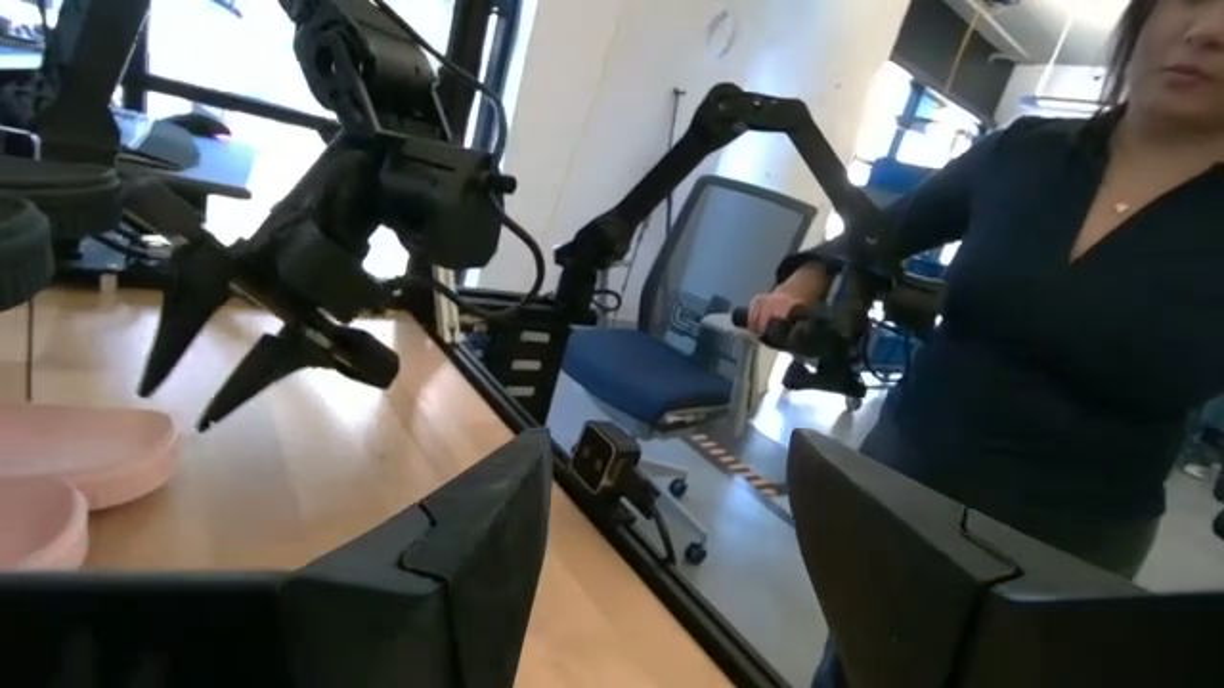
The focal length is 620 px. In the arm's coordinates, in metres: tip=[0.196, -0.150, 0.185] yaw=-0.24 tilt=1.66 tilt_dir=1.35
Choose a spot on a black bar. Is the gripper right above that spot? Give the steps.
Black bar: pixel (723, 633)
Where the gripper would land: below the picture
Error right in the picture ≈ 0.110 m
Error up in the picture ≈ 0.215 m
Picture right, in the arm's axes = (cos(yaw), sin(yaw)) = (cos(-0.24), sin(-0.24)) = (0.971, -0.238)
Picture up, in the arm's axes = (-sin(yaw), cos(yaw)) = (0.238, 0.971)
Move = error right · picture right + error up · picture up = 0.110 · (0.971, -0.238) + 0.215 · (0.238, 0.971) = (0.158, 0.183) m
New position = tip + move = (0.196, -0.150) + (0.158, 0.183) = (0.354, 0.033) m
Length of the move = √(0.158² + 0.183²) = 0.242 m
Lined up (within 0.02 m)? 0.242 ≥ 0.02, so no
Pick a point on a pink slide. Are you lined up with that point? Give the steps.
Pink slide: pixel (87, 457)
Where the gripper would land: below the picture
Error right in the picture ≈ -0.273 m
Error up in the picture ≈ 0.221 m
Picture right, in the arm's axes = (cos(yaw), sin(yaw)) = (cos(-0.24), sin(-0.24)) = (0.971, -0.238)
Picture up, in the arm's axes = (-sin(yaw), cos(yaw)) = (0.238, 0.971)
Move = error right · picture right + error up · picture up = -0.273 · (0.971, -0.238) + 0.221 · (0.238, 0.971) = (-0.212, 0.280) m
New position = tip + move = (0.196, -0.150) + (-0.212, 0.280) = (-0.016, 0.130) m
Length of the move = √((-0.212)² + 0.280²) = 0.351 m
Lined up (within 0.02 m)? 0.351 ≥ 0.02, so no
